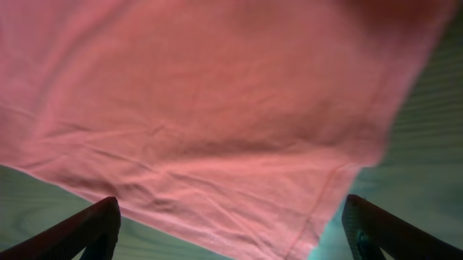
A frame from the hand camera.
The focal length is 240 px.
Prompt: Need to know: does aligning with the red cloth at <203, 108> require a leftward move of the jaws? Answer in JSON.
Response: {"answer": true}

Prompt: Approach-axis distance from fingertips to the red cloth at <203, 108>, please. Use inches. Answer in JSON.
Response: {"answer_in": 4.7}

